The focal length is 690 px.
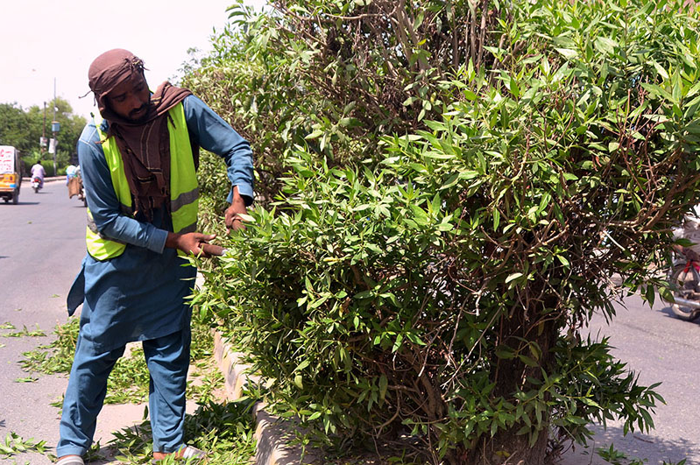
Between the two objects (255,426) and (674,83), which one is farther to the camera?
(255,426)

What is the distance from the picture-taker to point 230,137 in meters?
3.58

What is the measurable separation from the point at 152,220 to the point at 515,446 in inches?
80.8

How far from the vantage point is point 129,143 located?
3.39m

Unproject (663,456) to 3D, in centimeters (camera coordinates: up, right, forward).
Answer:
(-131, 183, 405)

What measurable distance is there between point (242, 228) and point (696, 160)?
1627 millimetres

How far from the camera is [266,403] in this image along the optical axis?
362 centimetres

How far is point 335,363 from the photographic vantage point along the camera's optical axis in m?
2.58

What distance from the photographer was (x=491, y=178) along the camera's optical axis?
7.24 feet

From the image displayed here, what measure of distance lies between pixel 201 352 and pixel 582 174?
407cm

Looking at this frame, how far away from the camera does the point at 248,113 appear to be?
13.8ft

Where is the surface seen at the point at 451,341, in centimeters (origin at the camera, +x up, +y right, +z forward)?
(-40, 37, 254)

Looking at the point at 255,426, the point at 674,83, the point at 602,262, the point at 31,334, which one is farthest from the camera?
the point at 31,334

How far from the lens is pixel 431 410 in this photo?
283 cm

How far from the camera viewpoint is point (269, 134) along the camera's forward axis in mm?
4246

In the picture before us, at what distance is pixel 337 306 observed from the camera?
2.53 m

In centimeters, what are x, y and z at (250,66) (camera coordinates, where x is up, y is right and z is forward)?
(115, -69, 479)

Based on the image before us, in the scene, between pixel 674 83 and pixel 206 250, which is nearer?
pixel 674 83

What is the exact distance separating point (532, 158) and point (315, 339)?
3.39ft

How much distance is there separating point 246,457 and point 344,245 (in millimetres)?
1651

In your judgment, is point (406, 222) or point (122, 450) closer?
point (406, 222)

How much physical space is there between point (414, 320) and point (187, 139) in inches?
64.7

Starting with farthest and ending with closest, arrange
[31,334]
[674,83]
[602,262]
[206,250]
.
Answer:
[31,334], [206,250], [602,262], [674,83]
